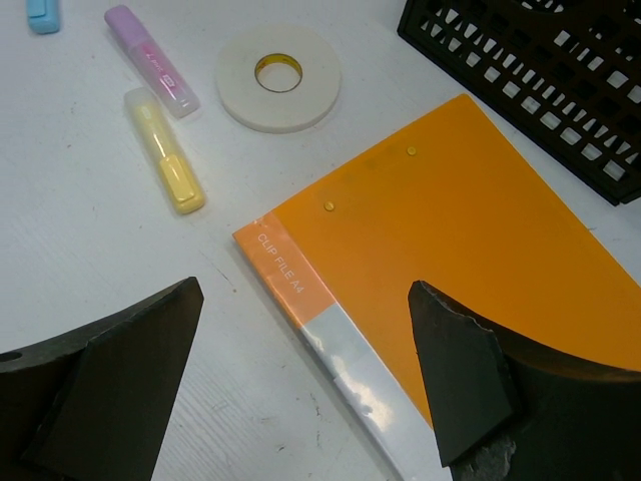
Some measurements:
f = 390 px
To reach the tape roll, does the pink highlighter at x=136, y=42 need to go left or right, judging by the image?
right
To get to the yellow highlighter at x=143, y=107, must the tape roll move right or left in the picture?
left
